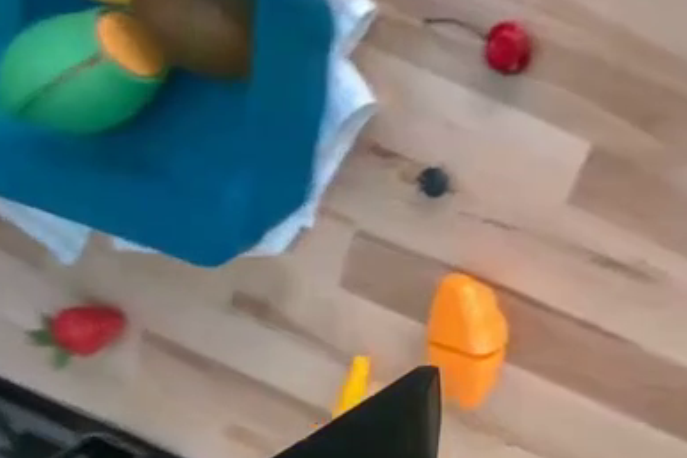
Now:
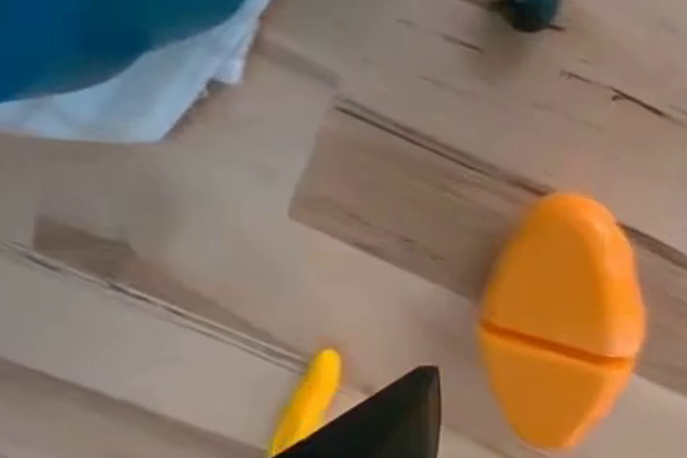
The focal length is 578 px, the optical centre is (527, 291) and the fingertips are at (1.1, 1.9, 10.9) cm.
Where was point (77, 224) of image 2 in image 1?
[249, 294]
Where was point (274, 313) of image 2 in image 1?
[335, 335]
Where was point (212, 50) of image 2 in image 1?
[300, 215]
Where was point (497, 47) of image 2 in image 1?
[426, 202]
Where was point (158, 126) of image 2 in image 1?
[282, 247]
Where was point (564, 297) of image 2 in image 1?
[453, 324]
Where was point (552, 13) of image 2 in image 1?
[443, 188]
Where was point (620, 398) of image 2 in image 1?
[501, 379]
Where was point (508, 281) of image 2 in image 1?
[433, 317]
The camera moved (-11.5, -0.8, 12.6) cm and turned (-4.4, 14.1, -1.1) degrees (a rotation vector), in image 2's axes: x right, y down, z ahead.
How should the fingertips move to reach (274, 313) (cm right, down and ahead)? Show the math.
Same point in image 1: (335, 335)
Lens distortion: small
Without the rotation = (335, 335) rotated by (4.4, -14.1, 1.1) degrees = (159, 287)
Shift in x = 159 − 274 = -115 px
Pixels from centre = 159 − 527 = -368 px
Depth = (focal length × move right − pixels from centre × move ahead) ÷ shift = (578 × (-11.5) − (-368) × 12.6) ÷ (-115) = (-6647 − (-4636.8)) ÷ (-115) = -2010.2 ÷ (-115) = 17.5 cm
Right of the camera = (x − centre x) × depth ÷ focal length = (274 − 527) × 17.5 ÷ 578 = -7.7 cm
Down from the camera = (y − centre y) × depth ÷ focal length = (313 − 291) × 17.5 ÷ 578 = 0.7 cm
Offset = (right, down, depth) − fingertips = (-7.7, 0.7, 17.5) − (1.1, 1.9, 10.9) = (-8.8, -1.2, 6.6) cm
Is that point where the fingertips would close? no
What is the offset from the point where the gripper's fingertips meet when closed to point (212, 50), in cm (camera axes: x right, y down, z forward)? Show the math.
Same point in image 1: (300, 215)
Lens distortion: small
Without the rotation = (300, 215) rotated by (4.4, -14.1, 1.1) degrees = (111, 148)
Shift in x = 111 − 212 = -101 px
Pixels from centre = 111 − 527 = -416 px
Depth = (focal length × move right − pixels from centre × move ahead) ÷ shift = (578 × (-11.5) − (-416) × 12.6) ÷ (-101) = (-6647 − (-5241.6)) ÷ (-101) = -1405.4 ÷ (-101) = 13.9 cm
Right of the camera = (x − centre x) × depth ÷ focal length = (212 − 527) × 13.9 ÷ 578 = -7.6 cm
Down from the camera = (y − centre y) × depth ÷ focal length = (50 − 291) × 13.9 ÷ 578 = -5.8 cm
Offset = (right, down, depth) − fingertips = (-7.6, -5.8, 13.9) − (1.1, 1.9, 10.9) = (-8.7, -7.7, 3.0) cm
Is that point where the fingertips would close? no
